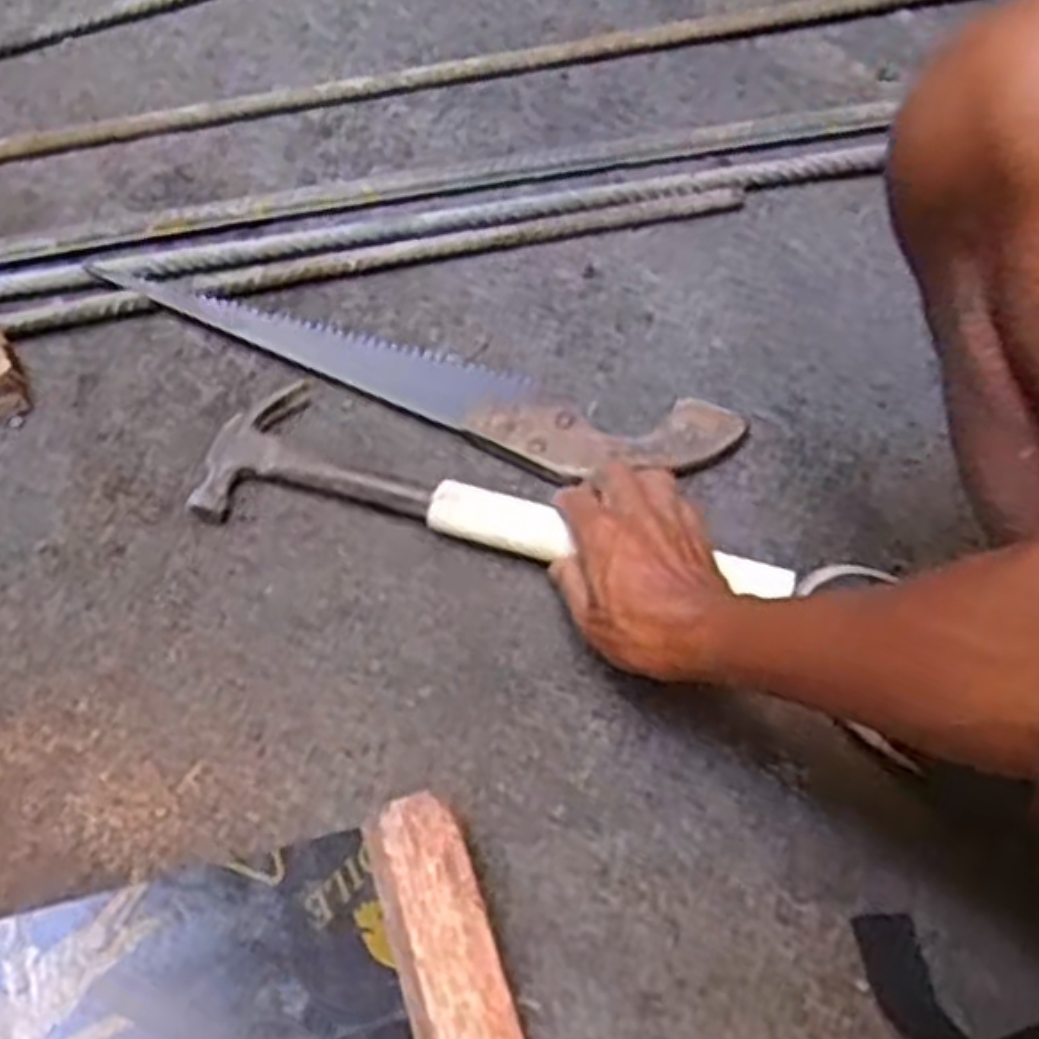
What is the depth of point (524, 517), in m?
0.710
